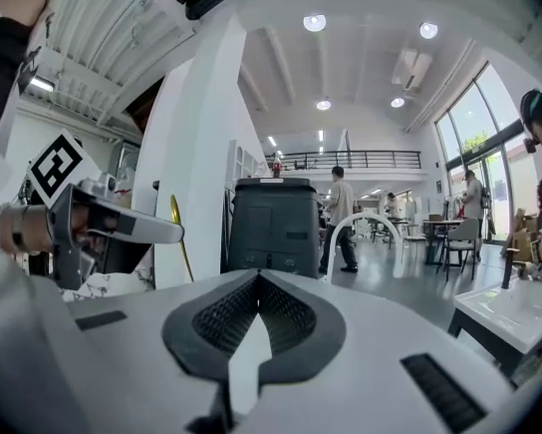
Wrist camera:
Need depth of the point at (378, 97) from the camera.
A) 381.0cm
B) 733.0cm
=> A
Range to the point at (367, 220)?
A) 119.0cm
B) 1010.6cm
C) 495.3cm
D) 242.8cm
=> C
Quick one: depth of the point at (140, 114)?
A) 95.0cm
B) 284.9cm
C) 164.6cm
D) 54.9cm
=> C
